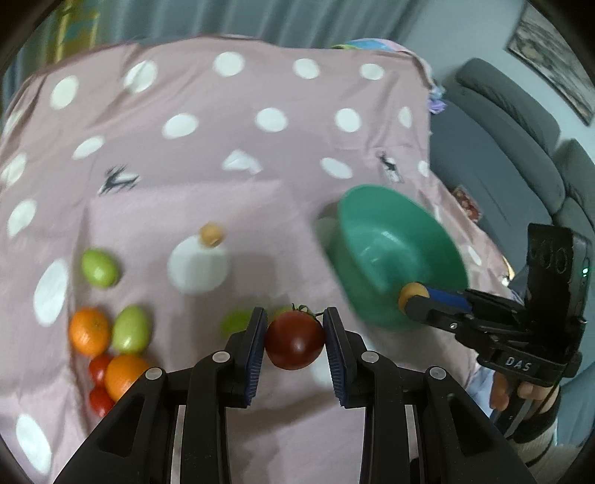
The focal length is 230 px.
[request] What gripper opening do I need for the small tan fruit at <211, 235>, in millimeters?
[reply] 30
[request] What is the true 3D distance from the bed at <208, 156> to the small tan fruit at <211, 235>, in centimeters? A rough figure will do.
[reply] 18
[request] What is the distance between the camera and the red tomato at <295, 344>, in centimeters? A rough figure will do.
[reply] 10
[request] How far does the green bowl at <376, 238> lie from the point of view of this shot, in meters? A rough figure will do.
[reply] 0.34
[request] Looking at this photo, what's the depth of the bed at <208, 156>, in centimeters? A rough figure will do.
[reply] 34
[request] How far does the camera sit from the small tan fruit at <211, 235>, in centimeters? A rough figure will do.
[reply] 24
